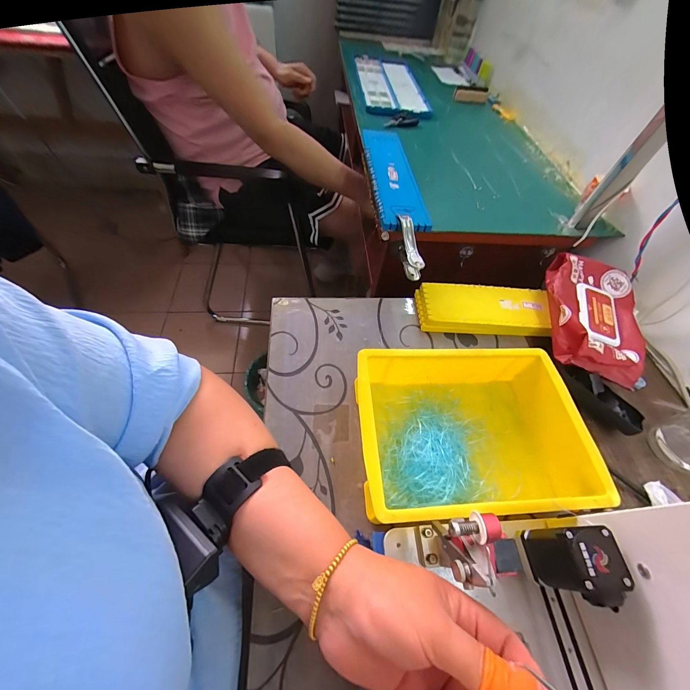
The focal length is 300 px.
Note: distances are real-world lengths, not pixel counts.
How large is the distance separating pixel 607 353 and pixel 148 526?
0.533 meters

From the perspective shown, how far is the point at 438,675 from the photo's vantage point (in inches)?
7.82

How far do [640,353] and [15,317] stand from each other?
2.184 ft

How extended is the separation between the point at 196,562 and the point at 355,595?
11.4 cm

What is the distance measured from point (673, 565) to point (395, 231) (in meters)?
0.466

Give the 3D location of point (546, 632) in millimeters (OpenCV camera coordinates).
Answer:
(175, 250, 263)

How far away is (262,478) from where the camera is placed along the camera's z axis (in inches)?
9.91

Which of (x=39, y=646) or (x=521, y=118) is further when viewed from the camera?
(x=521, y=118)

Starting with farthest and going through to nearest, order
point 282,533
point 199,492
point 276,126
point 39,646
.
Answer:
1. point 276,126
2. point 199,492
3. point 282,533
4. point 39,646

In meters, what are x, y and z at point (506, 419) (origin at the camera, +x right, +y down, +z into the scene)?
(0.213, 0.099, 0.400)

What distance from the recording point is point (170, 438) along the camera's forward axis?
27.2 cm

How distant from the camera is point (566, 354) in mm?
424

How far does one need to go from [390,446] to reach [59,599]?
288mm

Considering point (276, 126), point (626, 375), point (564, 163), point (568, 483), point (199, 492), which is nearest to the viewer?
point (199, 492)

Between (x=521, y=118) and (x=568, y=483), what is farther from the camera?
(x=521, y=118)

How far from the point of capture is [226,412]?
27.6 centimetres

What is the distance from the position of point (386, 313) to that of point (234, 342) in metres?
1.123

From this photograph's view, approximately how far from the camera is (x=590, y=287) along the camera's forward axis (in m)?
0.469

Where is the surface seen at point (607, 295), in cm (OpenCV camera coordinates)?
(40.9, -7.7, 47.1)

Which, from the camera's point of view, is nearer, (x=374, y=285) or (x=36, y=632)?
(x=36, y=632)

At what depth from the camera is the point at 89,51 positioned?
0.757 m

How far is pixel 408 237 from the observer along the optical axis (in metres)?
0.467

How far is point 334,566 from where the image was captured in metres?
0.204
